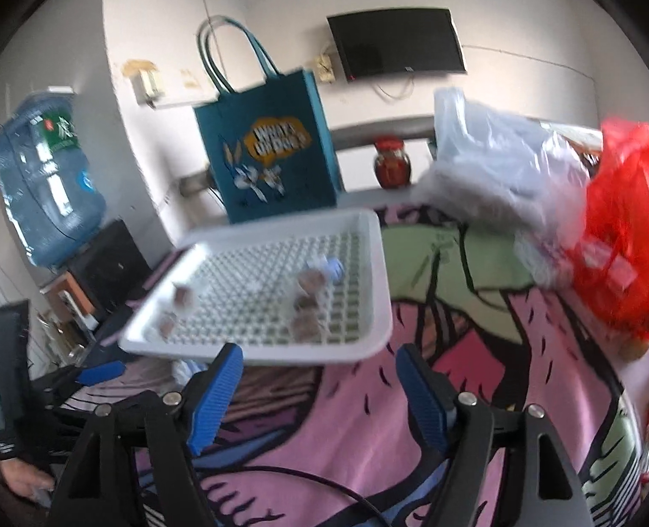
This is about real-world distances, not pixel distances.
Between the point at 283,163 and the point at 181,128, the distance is 16.3 inches.
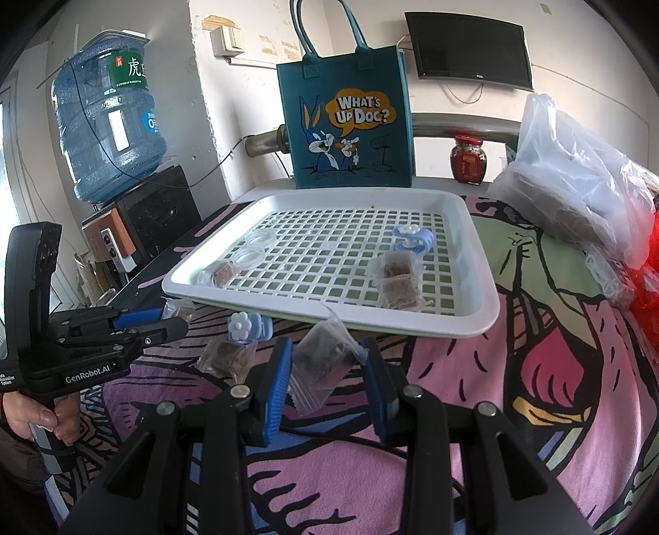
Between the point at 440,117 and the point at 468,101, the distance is 42.8 inches.
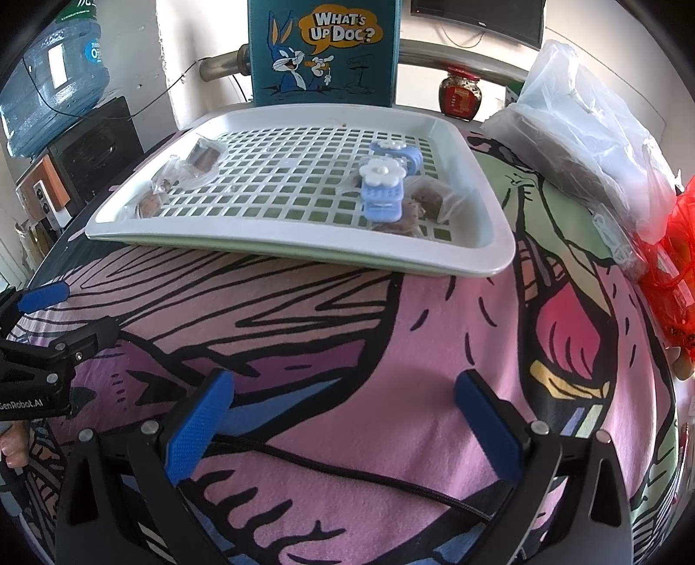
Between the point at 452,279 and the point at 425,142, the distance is 7.6 inches.
